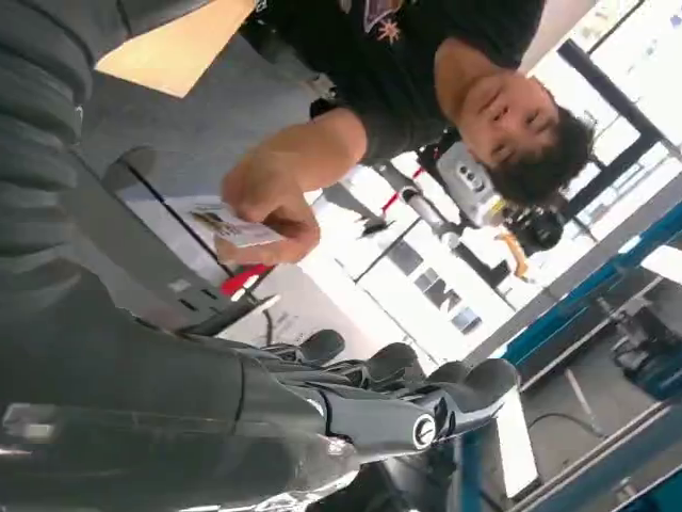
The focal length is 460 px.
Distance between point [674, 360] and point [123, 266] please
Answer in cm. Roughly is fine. ~191 centimetres
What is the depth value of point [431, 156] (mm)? ~1897 millimetres
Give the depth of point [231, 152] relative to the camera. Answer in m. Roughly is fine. ~3.05 metres
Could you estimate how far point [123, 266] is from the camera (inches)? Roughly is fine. ~47 inches
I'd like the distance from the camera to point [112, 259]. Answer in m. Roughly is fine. ~1.18 metres
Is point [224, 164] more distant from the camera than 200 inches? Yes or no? No
